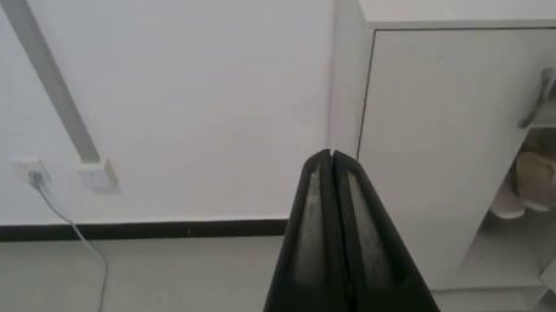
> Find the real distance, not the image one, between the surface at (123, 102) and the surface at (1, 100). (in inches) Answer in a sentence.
The estimated distance from the surface at (1, 100) to the surface at (123, 102) is 10.9 inches.
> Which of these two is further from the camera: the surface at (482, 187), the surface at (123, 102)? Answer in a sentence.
Of the surface at (482, 187) and the surface at (123, 102), the camera is farther from the surface at (123, 102).
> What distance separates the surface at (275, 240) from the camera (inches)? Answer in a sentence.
By my estimate, the surface at (275, 240) is 48.1 inches from the camera.
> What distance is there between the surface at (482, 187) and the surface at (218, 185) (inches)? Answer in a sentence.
The estimated distance from the surface at (218, 185) to the surface at (482, 187) is 27.6 inches.
